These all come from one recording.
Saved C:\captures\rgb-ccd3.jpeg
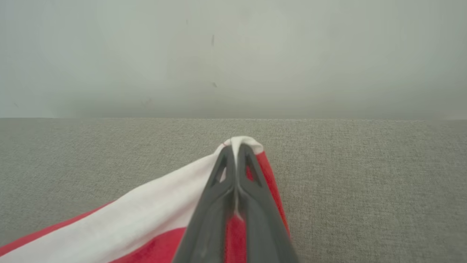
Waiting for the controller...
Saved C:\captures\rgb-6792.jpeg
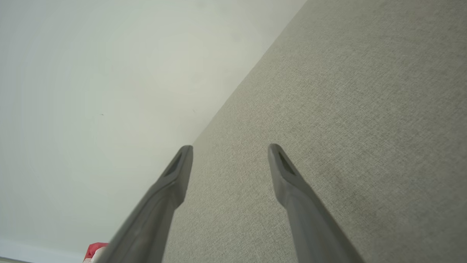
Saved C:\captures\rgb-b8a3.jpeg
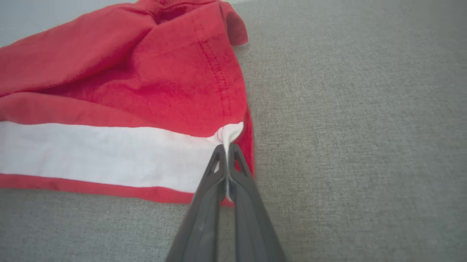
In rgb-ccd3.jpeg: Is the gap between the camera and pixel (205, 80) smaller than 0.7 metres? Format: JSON {"result": true}
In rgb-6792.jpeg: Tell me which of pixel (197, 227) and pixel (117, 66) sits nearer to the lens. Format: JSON {"result": "pixel (197, 227)"}
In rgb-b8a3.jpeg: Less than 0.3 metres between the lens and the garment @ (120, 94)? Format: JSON {"result": true}
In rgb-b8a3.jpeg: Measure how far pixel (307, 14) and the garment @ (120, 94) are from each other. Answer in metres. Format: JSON {"result_m": 0.216}
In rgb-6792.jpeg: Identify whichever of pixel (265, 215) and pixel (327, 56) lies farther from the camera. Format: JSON {"result": "pixel (327, 56)"}
